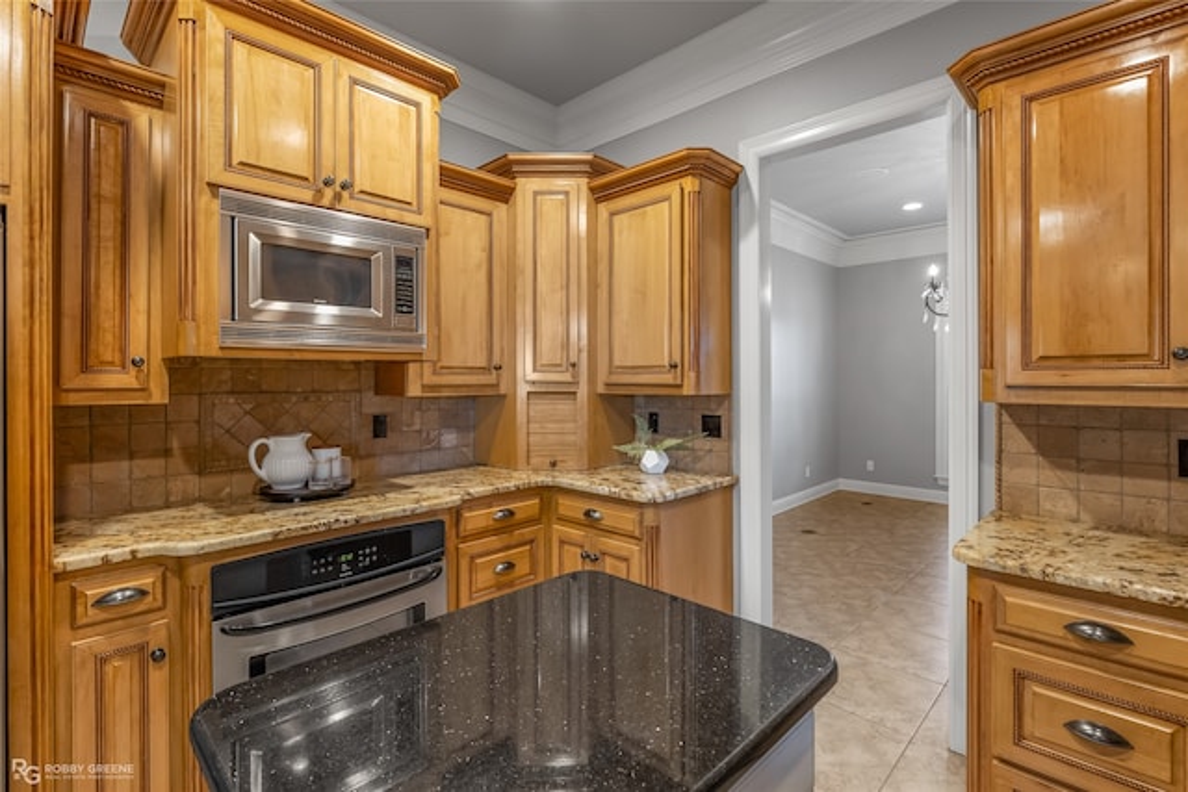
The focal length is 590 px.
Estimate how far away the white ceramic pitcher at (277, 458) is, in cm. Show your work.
Endpoints: (247, 459), (313, 459)
Physical size: about 25.8 cm
Apparent size = 313 - 247 = 66 px
Distance from the camera = focal length * physical size / apparent size = 590 * 25.8 / 66 = 230.6 cm
